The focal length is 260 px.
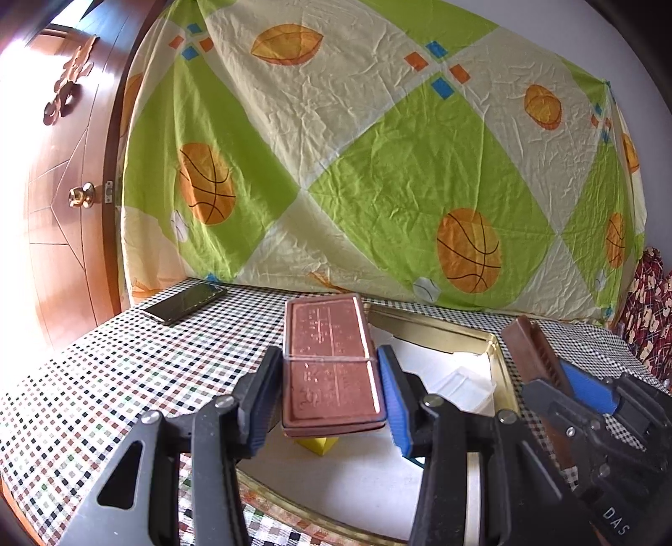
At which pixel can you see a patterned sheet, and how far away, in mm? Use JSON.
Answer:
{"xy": [378, 168], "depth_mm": 398}

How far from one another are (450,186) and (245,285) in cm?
44.3

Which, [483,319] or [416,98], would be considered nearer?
[416,98]

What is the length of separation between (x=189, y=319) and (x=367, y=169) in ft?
1.24

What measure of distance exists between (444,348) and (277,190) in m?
0.38

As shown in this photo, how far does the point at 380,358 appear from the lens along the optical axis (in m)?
0.11

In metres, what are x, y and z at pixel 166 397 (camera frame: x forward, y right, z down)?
(0.200, -0.160, 0.109)

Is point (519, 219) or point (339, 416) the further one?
point (519, 219)

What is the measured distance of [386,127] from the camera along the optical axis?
369 millimetres

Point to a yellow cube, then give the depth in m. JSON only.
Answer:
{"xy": [317, 444], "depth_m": 0.163}

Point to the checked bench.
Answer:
(105, 378)

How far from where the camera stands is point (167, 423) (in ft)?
0.22

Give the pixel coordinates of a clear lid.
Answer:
[462, 387]

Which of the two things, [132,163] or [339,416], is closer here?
[339,416]

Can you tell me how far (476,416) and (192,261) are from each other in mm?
541

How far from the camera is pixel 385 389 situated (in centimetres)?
9.7

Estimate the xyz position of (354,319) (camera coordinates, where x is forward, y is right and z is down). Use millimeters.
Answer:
(127, 13, 16)

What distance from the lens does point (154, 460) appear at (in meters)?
0.05

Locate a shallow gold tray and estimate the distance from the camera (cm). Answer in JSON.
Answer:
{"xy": [500, 357], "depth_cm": 24.0}

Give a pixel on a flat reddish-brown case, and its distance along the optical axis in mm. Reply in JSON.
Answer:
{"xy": [330, 361], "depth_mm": 110}

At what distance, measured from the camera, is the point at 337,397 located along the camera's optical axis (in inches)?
3.85

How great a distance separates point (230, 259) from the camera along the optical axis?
0.46 m

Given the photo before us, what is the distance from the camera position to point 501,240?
16.27 inches
